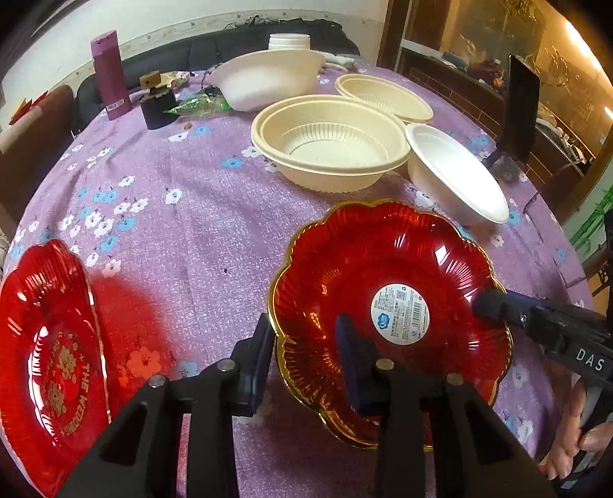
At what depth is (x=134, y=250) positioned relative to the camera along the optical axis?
0.16 metres

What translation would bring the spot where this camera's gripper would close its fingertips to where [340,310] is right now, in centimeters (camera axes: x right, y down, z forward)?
(2.2, -0.2, 1.3)

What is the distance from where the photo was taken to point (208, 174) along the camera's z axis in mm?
209

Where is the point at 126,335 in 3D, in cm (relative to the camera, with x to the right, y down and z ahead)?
(-12.4, 5.3, 12.2)

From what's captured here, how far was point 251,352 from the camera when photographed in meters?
0.09

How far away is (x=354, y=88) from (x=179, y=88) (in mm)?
377

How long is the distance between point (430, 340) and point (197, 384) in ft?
0.47

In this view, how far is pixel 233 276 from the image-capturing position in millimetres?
155

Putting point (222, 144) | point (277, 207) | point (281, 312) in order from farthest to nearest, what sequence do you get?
point (222, 144)
point (277, 207)
point (281, 312)

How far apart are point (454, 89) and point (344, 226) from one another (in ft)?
3.87

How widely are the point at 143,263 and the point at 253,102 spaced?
0.21 metres

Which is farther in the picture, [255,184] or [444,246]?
[255,184]

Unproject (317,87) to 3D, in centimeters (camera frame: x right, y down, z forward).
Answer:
(2.2, -32.5, 36.2)

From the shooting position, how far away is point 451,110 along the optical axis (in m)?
0.36

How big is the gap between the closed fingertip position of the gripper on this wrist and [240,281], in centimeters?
5.3

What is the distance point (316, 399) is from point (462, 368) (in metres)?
0.11

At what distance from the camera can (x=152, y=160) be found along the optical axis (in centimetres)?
22.1

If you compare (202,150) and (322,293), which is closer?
(322,293)

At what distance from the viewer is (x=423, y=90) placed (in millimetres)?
415

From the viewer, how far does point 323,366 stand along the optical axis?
120 mm

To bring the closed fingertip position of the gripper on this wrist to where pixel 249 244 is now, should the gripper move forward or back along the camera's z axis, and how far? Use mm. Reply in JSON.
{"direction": "forward", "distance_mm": 39}

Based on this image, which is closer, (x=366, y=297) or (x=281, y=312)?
(x=281, y=312)

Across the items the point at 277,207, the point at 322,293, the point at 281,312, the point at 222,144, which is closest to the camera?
the point at 281,312

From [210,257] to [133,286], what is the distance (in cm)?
6.7

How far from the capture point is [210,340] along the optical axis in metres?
0.13

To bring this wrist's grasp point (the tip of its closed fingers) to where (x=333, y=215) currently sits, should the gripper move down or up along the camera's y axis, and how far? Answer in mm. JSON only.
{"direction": "up", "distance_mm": 62}

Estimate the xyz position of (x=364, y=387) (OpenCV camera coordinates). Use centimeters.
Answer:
(2.0, 4.4, 7.0)
